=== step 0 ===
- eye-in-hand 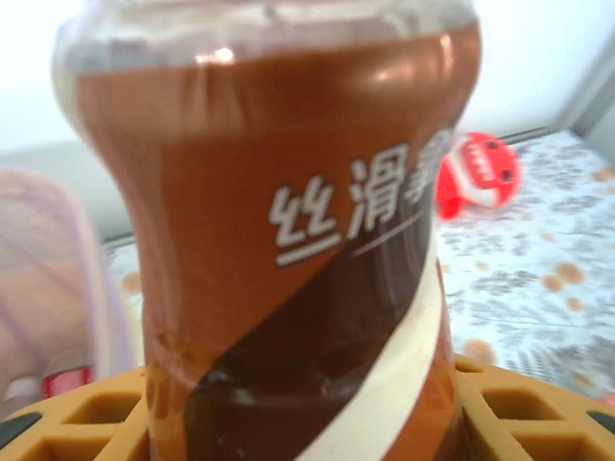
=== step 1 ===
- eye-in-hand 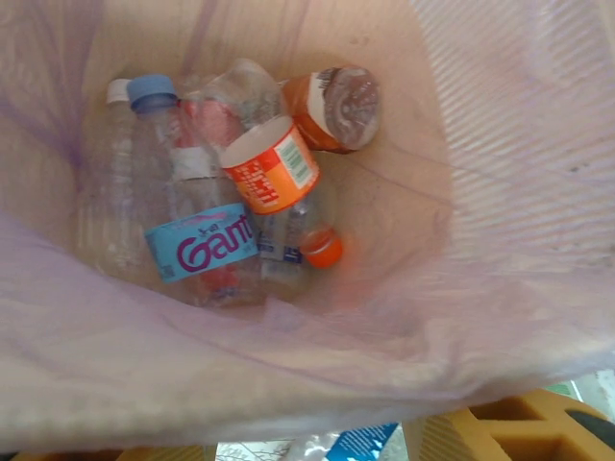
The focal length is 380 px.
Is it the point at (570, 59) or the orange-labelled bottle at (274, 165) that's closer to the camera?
point at (570, 59)
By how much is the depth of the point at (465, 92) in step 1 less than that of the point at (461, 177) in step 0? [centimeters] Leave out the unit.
40.3
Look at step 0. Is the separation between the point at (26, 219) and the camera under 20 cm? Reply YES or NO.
NO
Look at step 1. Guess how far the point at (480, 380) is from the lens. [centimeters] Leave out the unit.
7.3
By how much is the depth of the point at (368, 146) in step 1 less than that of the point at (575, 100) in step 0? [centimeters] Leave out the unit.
52.4
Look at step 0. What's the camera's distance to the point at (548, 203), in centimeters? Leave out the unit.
65.9
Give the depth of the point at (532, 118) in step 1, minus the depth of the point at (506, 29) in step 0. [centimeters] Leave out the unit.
-43.2
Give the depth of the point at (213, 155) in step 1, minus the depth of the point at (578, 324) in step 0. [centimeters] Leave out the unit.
-27.0
